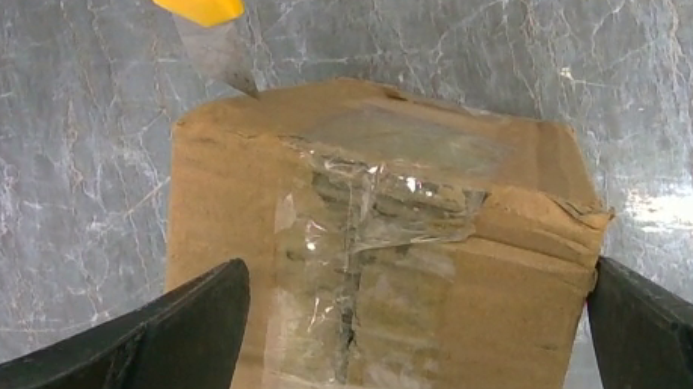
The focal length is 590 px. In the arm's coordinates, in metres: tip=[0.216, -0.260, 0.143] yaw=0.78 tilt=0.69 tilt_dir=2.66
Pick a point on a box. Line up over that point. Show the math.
Box: pixel (415, 235)
Where the gripper would land: (426, 256)
Offset right in the picture: about -0.003 m
Offset up in the picture: about 0.006 m
Picture right, in the arm's axes = (cos(yaw), sin(yaw)) = (cos(0.78), sin(0.78)) = (0.711, 0.703)
Picture up, in the arm's axes = (-sin(yaw), cos(yaw)) = (-0.703, 0.711)
Move = offset right * picture right + offset up * picture up = -0.003 * (0.711, 0.703) + 0.006 * (-0.703, 0.711) = (-0.006, 0.002) m
Goal = tip + move = (0.216, -0.260) + (-0.006, 0.002) = (0.210, -0.258) m
Length of the move = sqrt((-0.006)^2 + 0.002^2) = 0.006 m
Lined up already (within 0.02 m)? 0.006 < 0.02, so yes
